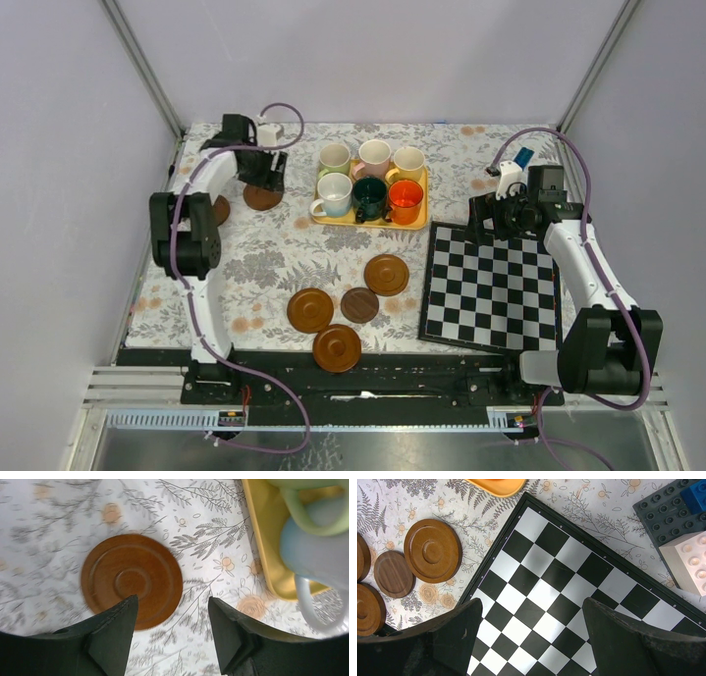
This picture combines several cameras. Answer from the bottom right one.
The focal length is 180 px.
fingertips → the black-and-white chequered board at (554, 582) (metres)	0.109
